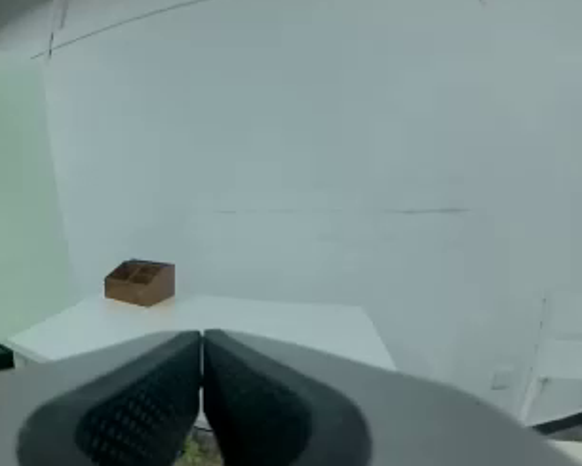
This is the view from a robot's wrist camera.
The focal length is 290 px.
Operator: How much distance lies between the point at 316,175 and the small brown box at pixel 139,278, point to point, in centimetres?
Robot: approx 77.6 cm
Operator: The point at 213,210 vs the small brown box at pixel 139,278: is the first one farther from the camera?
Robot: Yes
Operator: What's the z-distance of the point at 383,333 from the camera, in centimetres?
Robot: About 119.6 cm from the camera.
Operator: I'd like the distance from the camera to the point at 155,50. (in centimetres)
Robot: Looks like 115.7 cm.
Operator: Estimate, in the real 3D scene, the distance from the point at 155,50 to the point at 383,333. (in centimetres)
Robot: I'd say 168.0 cm.
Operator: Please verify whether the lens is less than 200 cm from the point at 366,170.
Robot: Yes
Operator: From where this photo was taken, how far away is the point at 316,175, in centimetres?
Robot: Its depth is about 116.6 cm.
